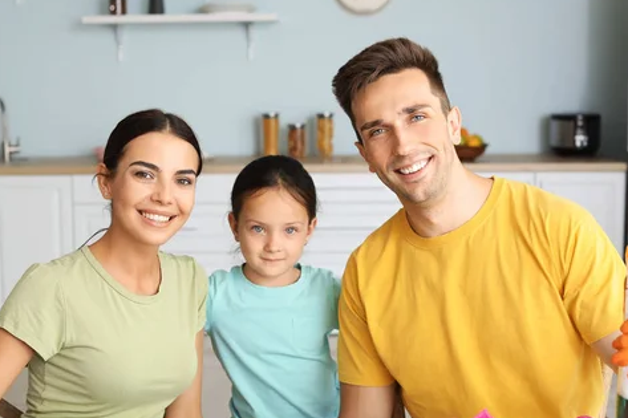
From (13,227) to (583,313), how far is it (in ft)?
11.6

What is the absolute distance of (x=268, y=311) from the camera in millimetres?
2205

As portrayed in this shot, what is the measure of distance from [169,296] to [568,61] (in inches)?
146

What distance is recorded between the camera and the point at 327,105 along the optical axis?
5.38 meters

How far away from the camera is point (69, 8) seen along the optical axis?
5.33 m

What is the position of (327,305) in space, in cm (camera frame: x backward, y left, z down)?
(-223, -3, 20)

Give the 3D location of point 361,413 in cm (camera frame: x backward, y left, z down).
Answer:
(-206, -9, 38)

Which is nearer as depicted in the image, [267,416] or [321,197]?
[267,416]

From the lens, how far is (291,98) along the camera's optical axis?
5.37 meters

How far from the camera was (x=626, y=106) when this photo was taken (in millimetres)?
5327

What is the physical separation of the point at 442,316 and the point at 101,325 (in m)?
0.61

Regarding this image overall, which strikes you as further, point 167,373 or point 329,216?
point 329,216

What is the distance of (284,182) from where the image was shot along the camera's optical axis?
2215 mm

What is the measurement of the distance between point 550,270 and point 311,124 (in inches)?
138

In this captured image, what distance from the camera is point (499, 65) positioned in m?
5.32

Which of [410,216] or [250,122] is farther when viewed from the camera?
[250,122]

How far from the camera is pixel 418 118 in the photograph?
199 cm

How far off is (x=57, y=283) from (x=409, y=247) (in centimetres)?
64

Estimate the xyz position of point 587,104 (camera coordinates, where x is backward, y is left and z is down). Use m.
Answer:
(-5.35, -1.33, -0.51)

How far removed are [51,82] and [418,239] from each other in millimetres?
3732

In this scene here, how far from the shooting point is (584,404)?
6.57 feet
